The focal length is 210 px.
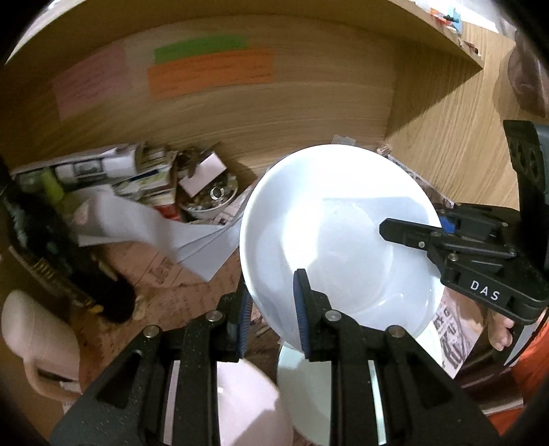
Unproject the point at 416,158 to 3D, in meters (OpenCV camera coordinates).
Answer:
(0.339, -0.148, 0.402)

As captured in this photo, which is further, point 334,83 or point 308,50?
point 334,83

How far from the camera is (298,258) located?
5.54 inches

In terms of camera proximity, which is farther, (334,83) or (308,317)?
(334,83)

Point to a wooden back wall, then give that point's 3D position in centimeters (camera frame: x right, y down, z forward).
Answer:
[275, 110], at (0.2, -20.4, 35.0)

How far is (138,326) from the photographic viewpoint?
0.210m

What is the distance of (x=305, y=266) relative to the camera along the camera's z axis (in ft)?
0.459

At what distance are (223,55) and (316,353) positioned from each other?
1.217 ft

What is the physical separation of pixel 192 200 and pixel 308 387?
302 millimetres

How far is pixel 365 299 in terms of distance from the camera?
134 mm

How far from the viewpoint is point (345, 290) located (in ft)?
0.448

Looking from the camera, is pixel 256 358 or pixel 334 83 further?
pixel 334 83

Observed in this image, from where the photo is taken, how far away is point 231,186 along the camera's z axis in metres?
0.346

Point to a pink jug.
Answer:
[38,347]

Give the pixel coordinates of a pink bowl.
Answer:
[247,405]

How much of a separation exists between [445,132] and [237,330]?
488 mm

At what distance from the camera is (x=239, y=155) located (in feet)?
1.276

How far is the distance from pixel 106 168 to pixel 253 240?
21.0cm

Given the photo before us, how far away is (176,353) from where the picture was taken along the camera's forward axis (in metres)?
0.063

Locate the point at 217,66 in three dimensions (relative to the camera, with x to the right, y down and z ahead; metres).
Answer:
(-0.090, -0.245, 0.258)

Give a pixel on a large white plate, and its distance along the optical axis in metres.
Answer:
(340, 226), 0.146 metres
